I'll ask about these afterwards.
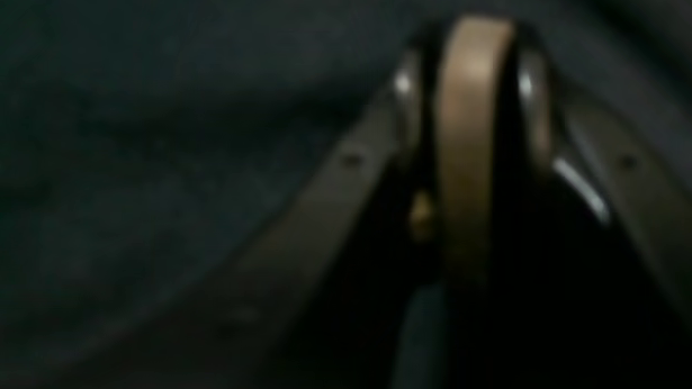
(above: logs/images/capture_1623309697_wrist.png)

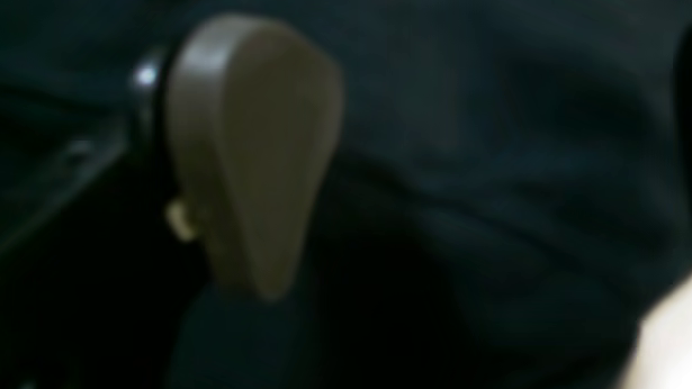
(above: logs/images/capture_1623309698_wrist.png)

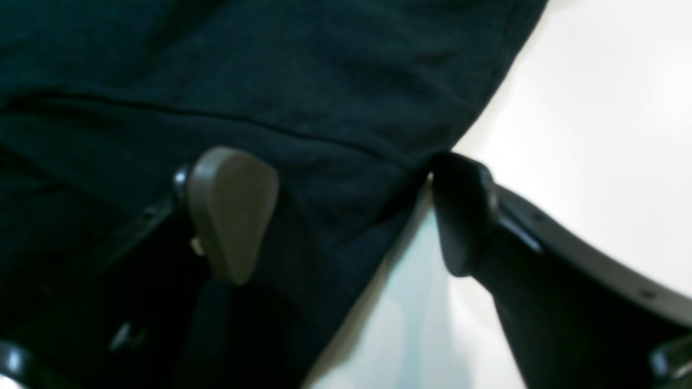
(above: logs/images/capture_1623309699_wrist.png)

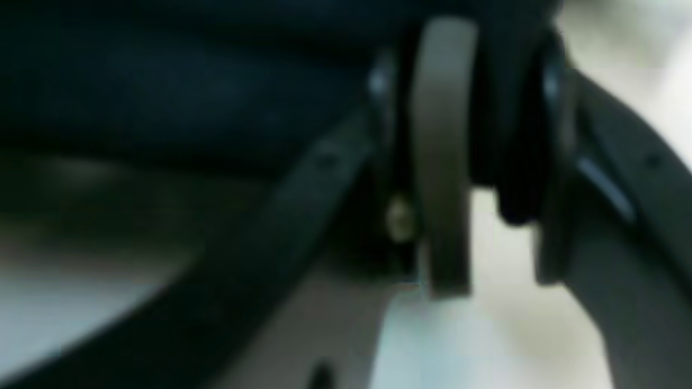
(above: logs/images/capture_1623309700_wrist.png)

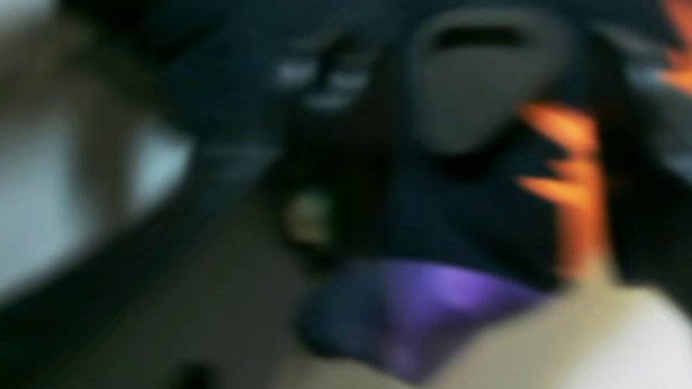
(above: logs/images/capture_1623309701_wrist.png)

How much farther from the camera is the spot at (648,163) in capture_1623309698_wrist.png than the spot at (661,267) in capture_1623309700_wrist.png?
6.7 centimeters

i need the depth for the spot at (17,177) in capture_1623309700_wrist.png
15.7 centimeters

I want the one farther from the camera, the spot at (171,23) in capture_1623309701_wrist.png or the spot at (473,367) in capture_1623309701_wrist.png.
the spot at (171,23) in capture_1623309701_wrist.png

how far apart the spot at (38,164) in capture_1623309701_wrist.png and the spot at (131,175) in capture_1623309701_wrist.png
3.7 centimeters

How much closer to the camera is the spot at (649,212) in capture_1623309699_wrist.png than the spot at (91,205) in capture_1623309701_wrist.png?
12.5 centimeters

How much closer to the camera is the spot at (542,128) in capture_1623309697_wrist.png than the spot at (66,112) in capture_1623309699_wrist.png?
2.6 centimeters

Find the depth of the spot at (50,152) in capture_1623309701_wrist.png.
25.8 centimeters

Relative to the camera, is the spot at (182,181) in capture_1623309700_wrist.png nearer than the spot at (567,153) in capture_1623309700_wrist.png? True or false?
false

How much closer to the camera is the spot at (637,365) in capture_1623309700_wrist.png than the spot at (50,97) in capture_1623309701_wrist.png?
19.2 centimeters

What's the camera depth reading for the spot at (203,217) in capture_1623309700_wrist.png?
14.8 centimeters

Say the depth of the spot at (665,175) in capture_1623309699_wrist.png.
12.3 centimeters

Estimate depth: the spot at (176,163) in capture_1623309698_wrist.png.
8.0 centimeters

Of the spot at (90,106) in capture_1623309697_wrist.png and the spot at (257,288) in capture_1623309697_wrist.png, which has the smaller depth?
the spot at (257,288) in capture_1623309697_wrist.png

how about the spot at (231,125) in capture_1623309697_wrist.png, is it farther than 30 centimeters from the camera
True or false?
false

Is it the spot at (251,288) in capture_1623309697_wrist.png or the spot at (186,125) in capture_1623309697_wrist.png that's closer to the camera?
the spot at (251,288) in capture_1623309697_wrist.png

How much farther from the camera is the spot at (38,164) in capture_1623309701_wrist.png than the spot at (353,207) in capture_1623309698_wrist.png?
11.7 centimeters

